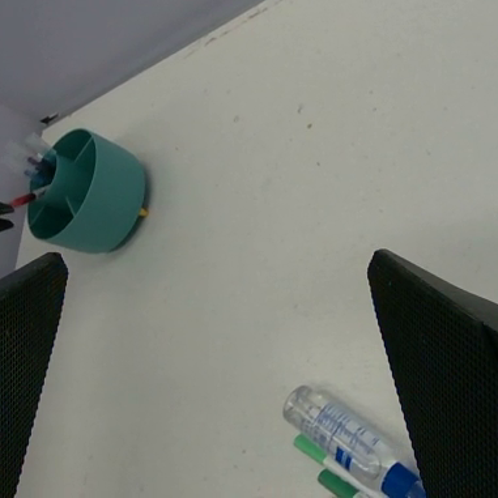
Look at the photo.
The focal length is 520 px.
Compute the distance along the gripper's forward axis from the finger tips to the bottle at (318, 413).
Answer: 3.8 centimeters
gripper to the bottle: go left or go right?
Answer: right
